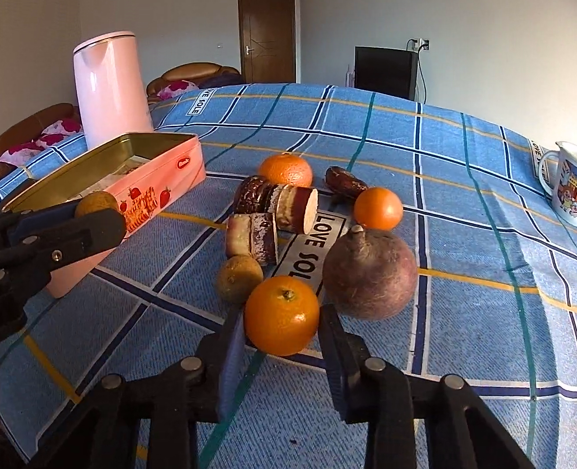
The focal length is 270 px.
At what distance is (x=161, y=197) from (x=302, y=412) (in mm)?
202

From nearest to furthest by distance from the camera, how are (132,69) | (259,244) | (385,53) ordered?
(259,244), (132,69), (385,53)

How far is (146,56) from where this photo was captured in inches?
117.55

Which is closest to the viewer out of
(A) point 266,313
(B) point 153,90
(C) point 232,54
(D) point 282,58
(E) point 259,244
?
(A) point 266,313

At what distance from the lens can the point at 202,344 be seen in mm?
86

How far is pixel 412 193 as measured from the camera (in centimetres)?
24.5

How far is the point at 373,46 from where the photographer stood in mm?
1759

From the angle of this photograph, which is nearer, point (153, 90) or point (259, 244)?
point (259, 244)

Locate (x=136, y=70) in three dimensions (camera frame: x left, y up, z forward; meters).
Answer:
(0.259, 0.287, 0.350)

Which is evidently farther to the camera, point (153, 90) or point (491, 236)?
point (153, 90)

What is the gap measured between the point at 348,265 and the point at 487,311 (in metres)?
0.106

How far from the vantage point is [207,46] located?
10.559 ft

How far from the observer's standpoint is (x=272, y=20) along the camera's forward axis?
10.599 feet

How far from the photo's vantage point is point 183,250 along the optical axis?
0.588ft

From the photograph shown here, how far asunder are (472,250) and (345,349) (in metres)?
0.156

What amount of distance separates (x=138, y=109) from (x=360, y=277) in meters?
0.463

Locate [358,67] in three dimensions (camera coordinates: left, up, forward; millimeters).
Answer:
(-556, 1303, 1777)

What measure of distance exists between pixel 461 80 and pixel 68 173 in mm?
1611

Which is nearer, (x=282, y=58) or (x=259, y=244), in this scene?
(x=259, y=244)

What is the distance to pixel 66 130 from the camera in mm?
1911

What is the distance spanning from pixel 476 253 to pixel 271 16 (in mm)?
4554

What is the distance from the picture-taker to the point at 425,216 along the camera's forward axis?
0.698 ft

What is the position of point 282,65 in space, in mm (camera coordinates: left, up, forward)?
(82, 2727, 3758)
